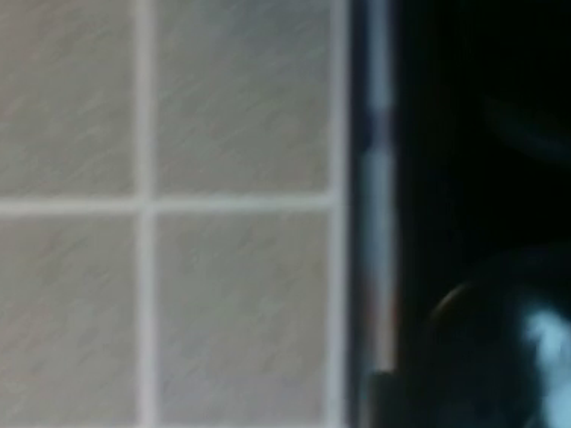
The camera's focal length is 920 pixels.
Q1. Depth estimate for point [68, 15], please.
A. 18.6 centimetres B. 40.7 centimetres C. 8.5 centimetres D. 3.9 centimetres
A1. A. 18.6 centimetres

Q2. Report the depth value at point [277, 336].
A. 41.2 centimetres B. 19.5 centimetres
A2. B. 19.5 centimetres

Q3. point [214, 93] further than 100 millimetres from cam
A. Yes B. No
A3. A. Yes

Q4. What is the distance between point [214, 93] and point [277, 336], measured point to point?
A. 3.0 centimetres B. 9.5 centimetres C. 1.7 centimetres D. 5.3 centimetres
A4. D. 5.3 centimetres

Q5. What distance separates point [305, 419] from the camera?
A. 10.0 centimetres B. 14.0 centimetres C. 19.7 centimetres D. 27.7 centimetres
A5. C. 19.7 centimetres

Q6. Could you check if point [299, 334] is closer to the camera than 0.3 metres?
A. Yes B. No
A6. A. Yes

